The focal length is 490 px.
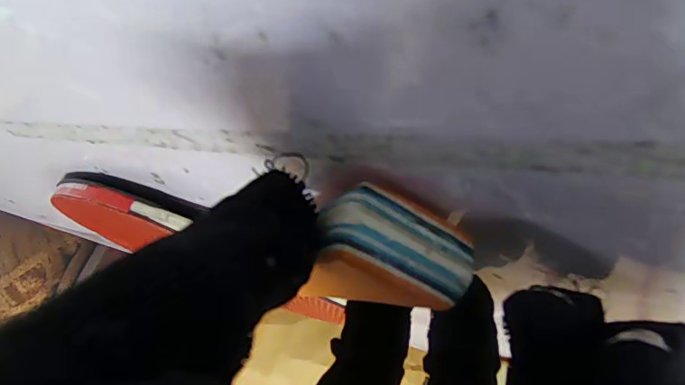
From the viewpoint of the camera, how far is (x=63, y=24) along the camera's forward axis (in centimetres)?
9.4

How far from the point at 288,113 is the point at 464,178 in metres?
0.034

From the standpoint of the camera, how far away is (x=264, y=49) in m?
0.077

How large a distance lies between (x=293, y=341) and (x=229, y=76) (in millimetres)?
323

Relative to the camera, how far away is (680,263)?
3.41 inches

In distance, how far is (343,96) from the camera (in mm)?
80

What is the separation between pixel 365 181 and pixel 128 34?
0.049 metres

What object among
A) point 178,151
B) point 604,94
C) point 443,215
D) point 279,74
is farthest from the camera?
point 178,151

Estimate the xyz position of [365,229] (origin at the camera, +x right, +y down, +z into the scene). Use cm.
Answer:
(0.5, 0.7, 9.5)

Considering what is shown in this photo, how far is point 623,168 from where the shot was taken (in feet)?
0.225

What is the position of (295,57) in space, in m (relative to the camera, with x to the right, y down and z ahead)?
(-0.007, -0.020, 0.076)

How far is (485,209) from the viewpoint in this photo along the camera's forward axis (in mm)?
96

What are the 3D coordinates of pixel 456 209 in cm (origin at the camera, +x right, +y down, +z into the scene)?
(2.4, 0.4, 10.1)

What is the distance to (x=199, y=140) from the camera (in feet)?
0.393

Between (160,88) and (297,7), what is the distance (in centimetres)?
4.6

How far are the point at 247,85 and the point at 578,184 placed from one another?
2.27 inches

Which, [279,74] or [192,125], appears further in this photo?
[192,125]

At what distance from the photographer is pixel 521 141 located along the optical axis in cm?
7.2

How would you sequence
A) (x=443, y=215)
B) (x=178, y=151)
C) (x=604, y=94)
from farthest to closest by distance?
1. (x=178, y=151)
2. (x=443, y=215)
3. (x=604, y=94)

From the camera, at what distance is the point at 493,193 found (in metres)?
0.089

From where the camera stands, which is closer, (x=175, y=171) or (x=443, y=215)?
(x=443, y=215)

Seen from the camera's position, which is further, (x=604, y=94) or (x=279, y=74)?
(x=279, y=74)

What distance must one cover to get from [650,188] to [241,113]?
7.2 cm
